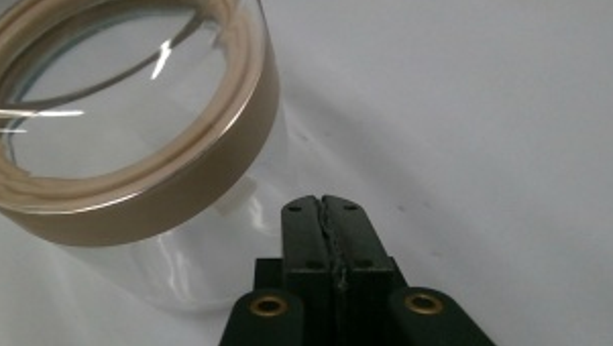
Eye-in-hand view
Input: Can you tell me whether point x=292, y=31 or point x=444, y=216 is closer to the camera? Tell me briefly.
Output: It looks like point x=444, y=216 is nearer.
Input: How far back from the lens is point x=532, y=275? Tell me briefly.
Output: I'd estimate 16.0 centimeters.
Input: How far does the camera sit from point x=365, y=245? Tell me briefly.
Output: Point x=365, y=245 sits about 8.4 centimeters away.
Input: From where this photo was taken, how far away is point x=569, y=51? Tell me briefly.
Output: That's 20.9 centimeters.
